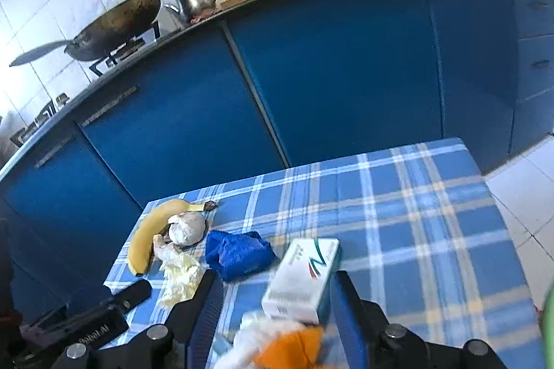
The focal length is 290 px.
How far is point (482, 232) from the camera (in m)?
0.231
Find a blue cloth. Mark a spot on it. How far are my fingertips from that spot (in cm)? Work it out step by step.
Where the fingertips would meet: pixel (280, 282), depth ≈ 12.9 cm
Blue cloth: pixel (234, 256), depth ≈ 29.7 cm
Ahead = object depth - fingertip depth = 29.7 - 12.9 = 16.8 cm
Right of the fingertips ≈ -4.7 cm
Down from the fingertips ≈ 1.9 cm
Distance = √(ahead² + right² + down²) = √(16.8² + (-4.7)² + 1.9²) = 17.5 cm
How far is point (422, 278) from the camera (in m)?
0.230
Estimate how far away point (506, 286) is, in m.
0.185
